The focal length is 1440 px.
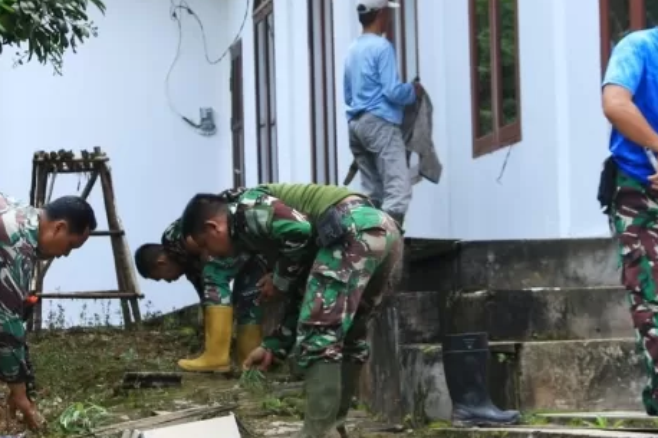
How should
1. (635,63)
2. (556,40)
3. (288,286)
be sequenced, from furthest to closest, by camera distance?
(556,40) > (288,286) > (635,63)

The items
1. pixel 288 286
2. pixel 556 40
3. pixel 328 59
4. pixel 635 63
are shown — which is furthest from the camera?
pixel 328 59

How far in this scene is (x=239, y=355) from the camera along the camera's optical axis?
946 centimetres

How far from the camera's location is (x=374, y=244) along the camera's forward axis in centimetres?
620

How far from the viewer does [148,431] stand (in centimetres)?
602

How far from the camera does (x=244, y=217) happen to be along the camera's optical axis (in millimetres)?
6201

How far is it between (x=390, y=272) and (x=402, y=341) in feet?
2.01

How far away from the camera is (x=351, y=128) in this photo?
9589 mm

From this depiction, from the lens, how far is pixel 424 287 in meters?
8.04

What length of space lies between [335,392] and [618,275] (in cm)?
191

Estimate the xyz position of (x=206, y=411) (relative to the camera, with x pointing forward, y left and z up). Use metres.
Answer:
(6.85, 0.58, -0.91)

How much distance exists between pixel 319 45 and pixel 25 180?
501 centimetres

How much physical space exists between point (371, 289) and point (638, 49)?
1.74 m

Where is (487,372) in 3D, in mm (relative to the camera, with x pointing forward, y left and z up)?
(6065, -665, -644)

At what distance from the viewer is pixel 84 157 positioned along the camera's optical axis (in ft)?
44.2

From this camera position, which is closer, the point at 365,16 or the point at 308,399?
the point at 308,399

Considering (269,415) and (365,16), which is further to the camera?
(365,16)

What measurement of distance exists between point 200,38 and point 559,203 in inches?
418

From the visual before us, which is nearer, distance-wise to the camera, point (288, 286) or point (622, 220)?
point (622, 220)

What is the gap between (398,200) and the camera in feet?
30.3

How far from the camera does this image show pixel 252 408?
25.6ft

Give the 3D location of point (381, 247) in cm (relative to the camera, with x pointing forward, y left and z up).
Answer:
(623, -23, -12)

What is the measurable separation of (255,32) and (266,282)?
1036 centimetres
